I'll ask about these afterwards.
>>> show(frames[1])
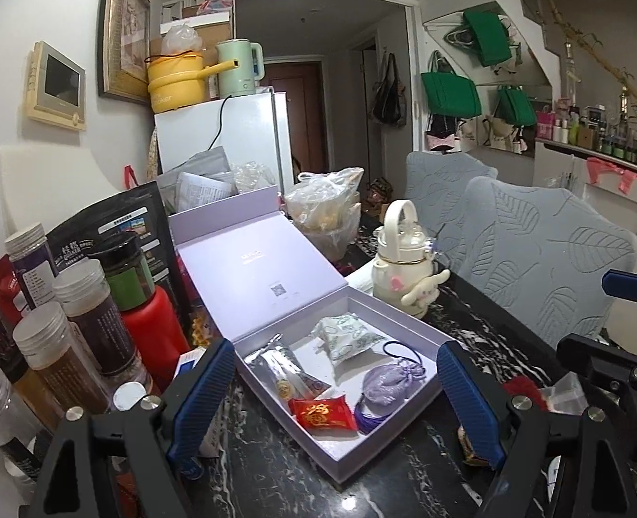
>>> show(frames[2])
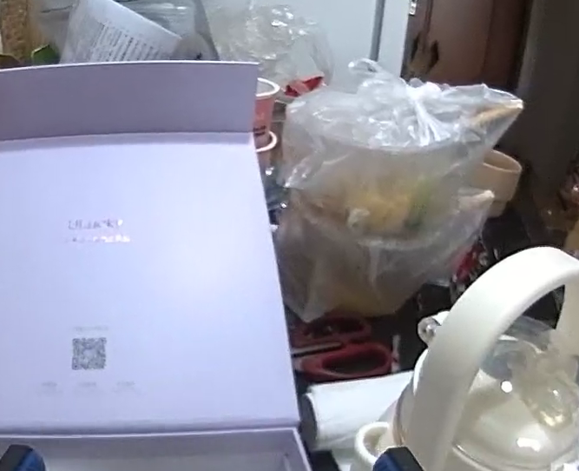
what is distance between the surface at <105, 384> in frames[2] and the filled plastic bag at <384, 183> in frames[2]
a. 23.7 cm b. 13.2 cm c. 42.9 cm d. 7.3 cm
a
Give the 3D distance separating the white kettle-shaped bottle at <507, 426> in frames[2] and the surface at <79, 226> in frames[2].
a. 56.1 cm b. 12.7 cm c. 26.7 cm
c
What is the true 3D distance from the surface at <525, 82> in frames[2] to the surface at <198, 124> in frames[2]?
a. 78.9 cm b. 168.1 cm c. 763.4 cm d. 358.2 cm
d
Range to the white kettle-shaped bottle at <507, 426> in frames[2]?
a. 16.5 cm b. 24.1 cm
a
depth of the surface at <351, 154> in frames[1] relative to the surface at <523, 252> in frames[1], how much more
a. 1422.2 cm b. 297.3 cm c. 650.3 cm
b
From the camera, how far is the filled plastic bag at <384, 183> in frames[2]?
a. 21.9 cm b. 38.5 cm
b
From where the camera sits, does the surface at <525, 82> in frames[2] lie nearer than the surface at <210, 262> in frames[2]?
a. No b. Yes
a
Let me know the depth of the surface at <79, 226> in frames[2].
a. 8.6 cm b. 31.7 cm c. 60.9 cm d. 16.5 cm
b
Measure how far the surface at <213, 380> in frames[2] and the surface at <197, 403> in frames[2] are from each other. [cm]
1.6 cm
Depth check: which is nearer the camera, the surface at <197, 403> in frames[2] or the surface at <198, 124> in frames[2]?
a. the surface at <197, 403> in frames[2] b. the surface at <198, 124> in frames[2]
a
